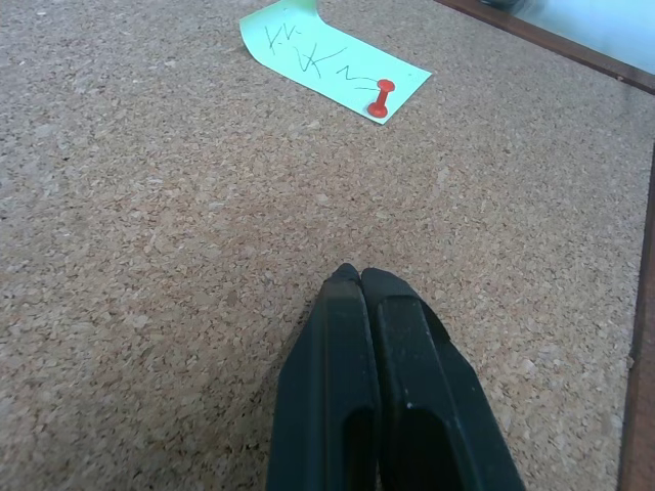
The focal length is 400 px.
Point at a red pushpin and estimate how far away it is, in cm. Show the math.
Pixel: (380, 99)
Endpoints: (375, 117), (386, 78)
Span in the image = sqrt((386 - 375)^2 + (117 - 78)^2) = 41 px
Actual span: about 1.5 cm
Depth = focal length * actual span / span in the image = 400 * 1.5 / 41 = 14.6 cm
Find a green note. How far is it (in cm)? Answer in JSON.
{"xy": [330, 59], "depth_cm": 17.4}
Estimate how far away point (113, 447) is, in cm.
7.7
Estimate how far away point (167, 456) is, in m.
0.078
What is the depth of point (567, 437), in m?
0.094
